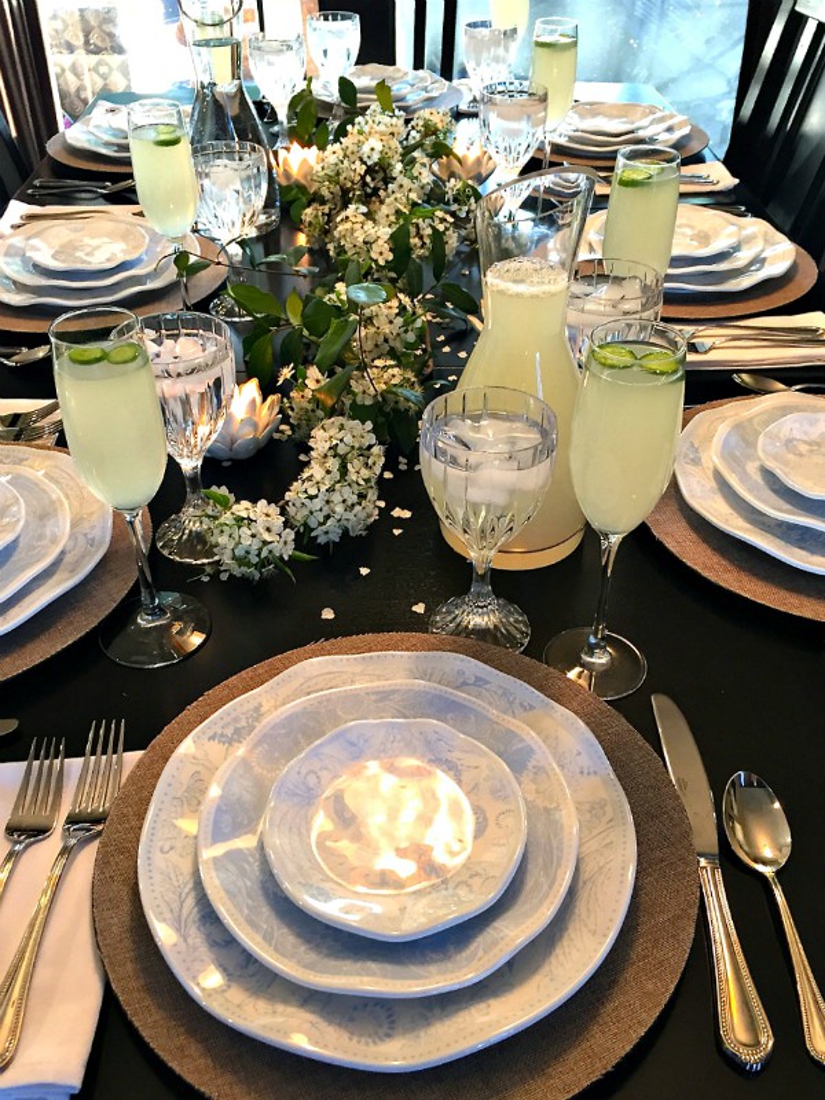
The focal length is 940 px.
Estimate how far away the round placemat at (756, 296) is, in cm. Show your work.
Opposite edges: (664, 318), (814, 261)
True span ≈ 19.5 cm
Span in the image = √((814 − 664)² + (318 − 261)²) = 160 px
Distance from the camera = focal length × true span ÷ span in the image = 940 × 19.5 ÷ 160 = 114.6 cm
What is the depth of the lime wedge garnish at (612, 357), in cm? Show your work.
Opposite edges: (592, 356), (637, 356)
True span ≈ 3.0 cm
Span in the image = 637 − 592 = 45 px
Distance from the camera = focal length × true span ÷ span in the image = 940 × 3.0 ÷ 45 = 62.7 cm
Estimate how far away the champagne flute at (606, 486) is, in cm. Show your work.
Opposite edges: (646, 319), (592, 693)
True span ≈ 25.6 cm
Span in the image = √((646 − 592)² + (693 − 319)²) = 378 px
Distance from the camera = focal length × true span ÷ span in the image = 940 × 25.6 ÷ 378 = 63.7 cm
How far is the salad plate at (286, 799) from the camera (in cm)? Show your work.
Opposite edges: (199, 837), (579, 837)
True span ≈ 19.9 cm
Span in the image = 579 − 199 = 380 px
Distance from the camera = focal length × true span ÷ span in the image = 940 × 19.9 ÷ 380 = 49.2 cm
